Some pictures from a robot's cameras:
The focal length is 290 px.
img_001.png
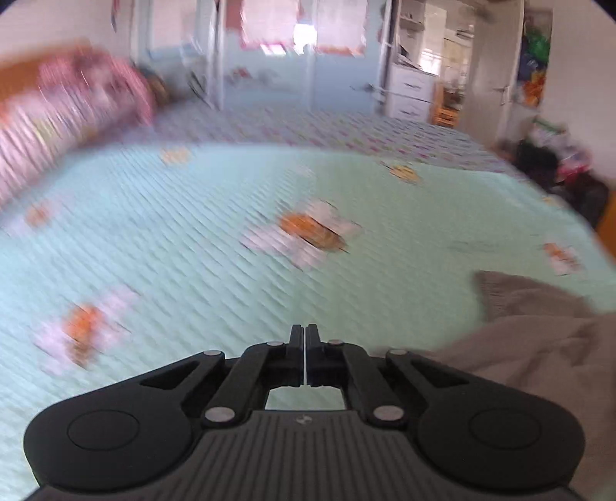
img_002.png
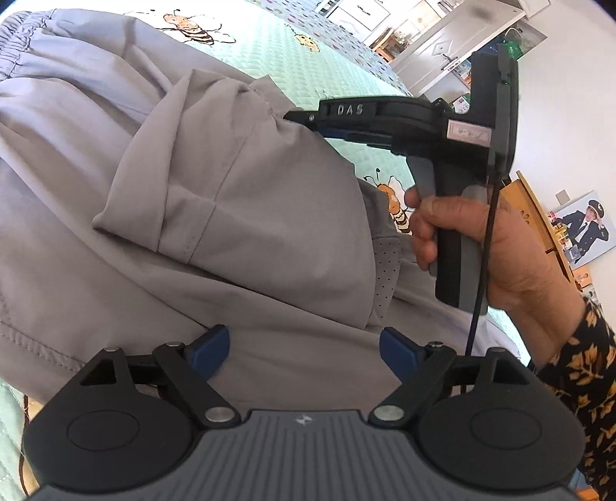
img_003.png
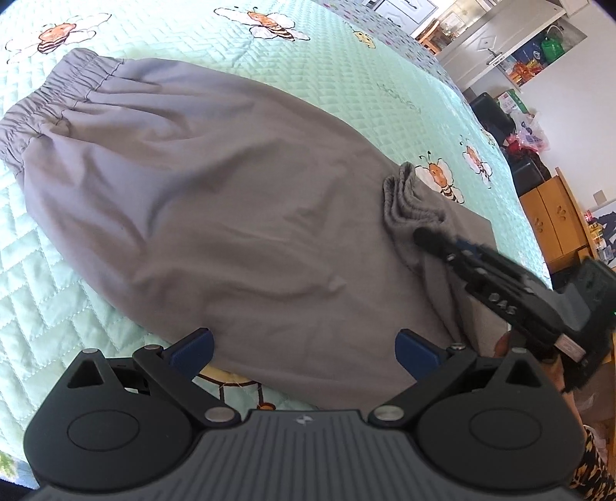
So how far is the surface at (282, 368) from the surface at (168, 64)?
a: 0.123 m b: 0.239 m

b

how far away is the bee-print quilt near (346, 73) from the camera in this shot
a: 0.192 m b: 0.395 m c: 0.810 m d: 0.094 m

b

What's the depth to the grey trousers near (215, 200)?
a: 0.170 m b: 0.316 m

a

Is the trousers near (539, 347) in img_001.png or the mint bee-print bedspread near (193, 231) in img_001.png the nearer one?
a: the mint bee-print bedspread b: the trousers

b

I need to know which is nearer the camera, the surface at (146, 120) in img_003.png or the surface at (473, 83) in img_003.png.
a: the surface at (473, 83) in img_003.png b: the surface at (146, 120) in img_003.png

b

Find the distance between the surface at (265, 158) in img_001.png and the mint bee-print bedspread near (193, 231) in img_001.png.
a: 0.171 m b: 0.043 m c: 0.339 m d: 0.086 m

c

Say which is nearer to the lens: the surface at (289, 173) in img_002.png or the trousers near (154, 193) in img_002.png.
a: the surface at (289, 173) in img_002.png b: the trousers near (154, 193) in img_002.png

b

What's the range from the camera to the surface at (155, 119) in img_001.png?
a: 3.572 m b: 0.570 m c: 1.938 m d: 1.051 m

d

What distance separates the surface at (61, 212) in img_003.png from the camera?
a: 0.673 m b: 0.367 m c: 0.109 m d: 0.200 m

c

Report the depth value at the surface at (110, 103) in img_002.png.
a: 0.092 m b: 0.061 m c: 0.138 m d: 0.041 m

c

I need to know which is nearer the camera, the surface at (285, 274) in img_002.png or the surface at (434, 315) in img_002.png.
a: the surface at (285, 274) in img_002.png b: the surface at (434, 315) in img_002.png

a

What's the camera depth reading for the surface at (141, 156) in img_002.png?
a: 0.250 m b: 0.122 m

b

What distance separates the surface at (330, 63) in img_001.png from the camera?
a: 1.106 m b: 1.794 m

b

